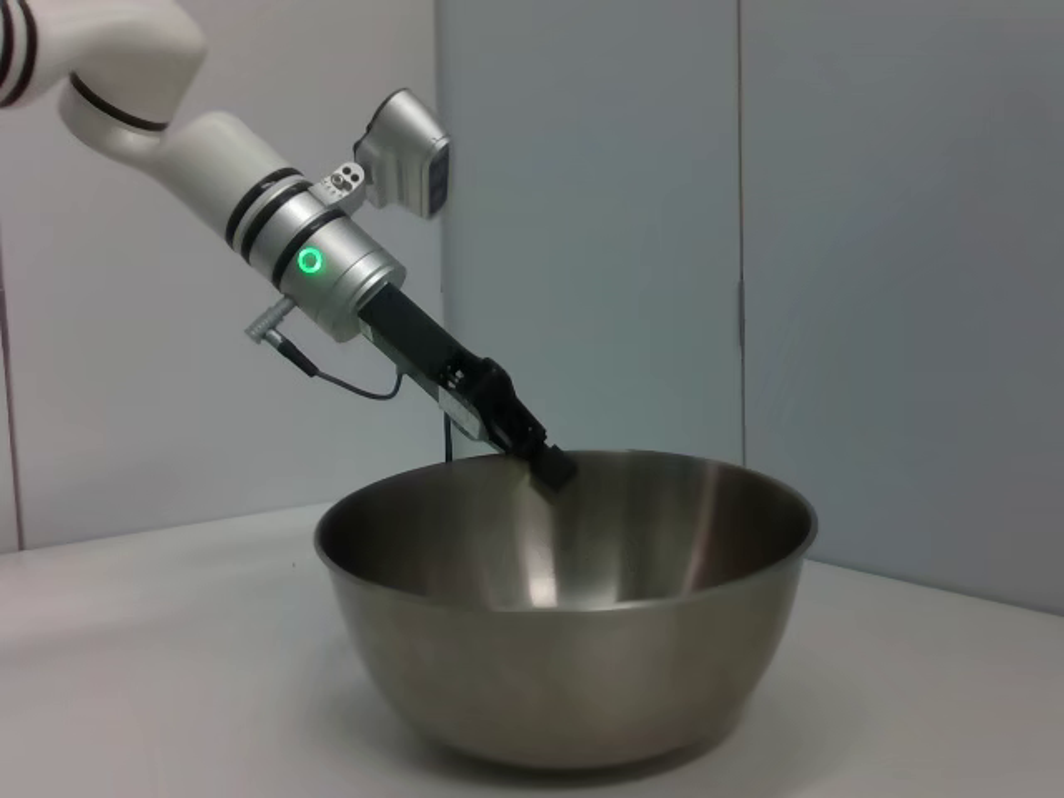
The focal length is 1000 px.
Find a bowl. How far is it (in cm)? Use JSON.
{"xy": [596, 624], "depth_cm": 34.8}
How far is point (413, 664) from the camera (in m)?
0.38
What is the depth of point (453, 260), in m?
1.00
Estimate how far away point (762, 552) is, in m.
0.47
